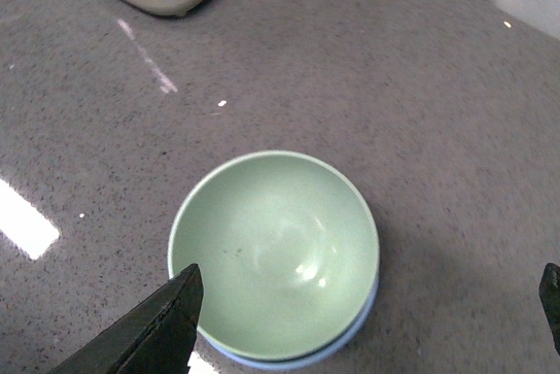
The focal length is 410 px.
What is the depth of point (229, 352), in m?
0.260
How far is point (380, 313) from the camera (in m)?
0.325
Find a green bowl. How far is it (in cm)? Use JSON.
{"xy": [278, 229], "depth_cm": 32.5}
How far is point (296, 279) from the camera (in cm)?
31.9
